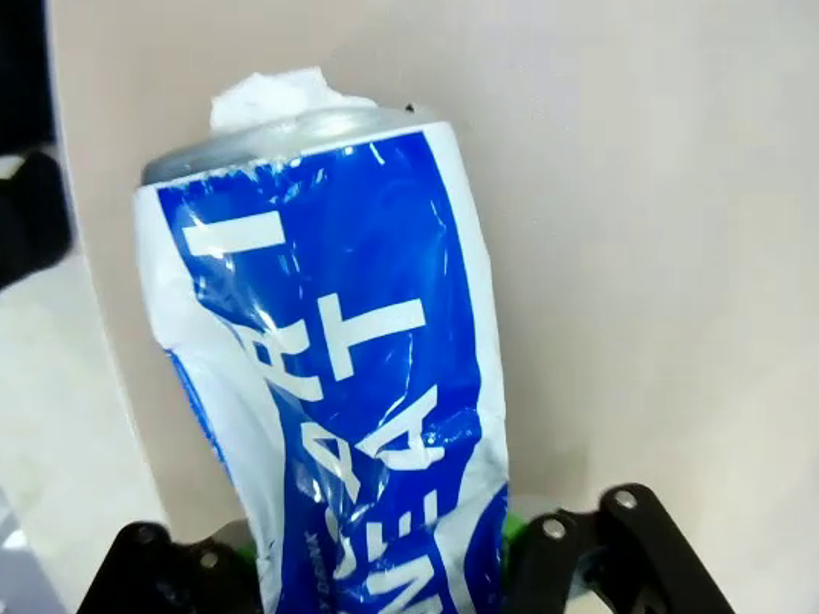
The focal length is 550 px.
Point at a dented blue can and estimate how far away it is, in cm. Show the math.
Position in the image: (332, 379)
Opposite edges: (203, 426), (503, 391)
Size in the image = √((503 - 203)² + (426 - 391)²) = 302 px
Physical size ≈ 5.4 cm
Depth = focal length × physical size / size in the image = 550 × 5.4 / 302 = 9.8 cm
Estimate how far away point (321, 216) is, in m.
0.09
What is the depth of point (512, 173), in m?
0.12
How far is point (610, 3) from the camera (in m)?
0.10
